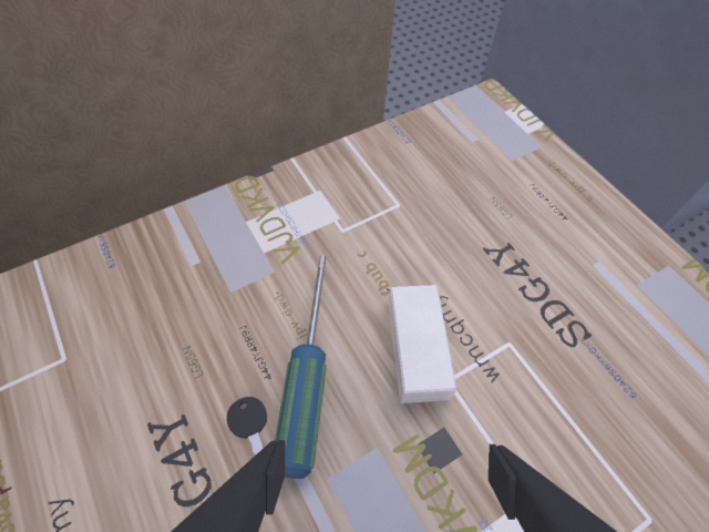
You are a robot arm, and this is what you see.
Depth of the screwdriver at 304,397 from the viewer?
266 millimetres.

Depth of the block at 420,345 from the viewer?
284 millimetres.

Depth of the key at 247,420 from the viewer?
277 millimetres.

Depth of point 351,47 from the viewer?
568 millimetres.

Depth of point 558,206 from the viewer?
370 millimetres.

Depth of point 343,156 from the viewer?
392 millimetres.

